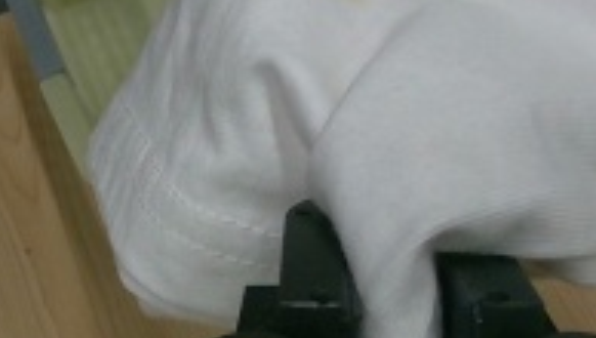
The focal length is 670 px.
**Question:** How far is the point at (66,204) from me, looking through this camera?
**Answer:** Depth: 325 mm.

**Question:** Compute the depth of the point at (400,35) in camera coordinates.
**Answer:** I'd say 93 mm.

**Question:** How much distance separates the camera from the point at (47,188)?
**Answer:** It's roughly 331 mm from the lens.

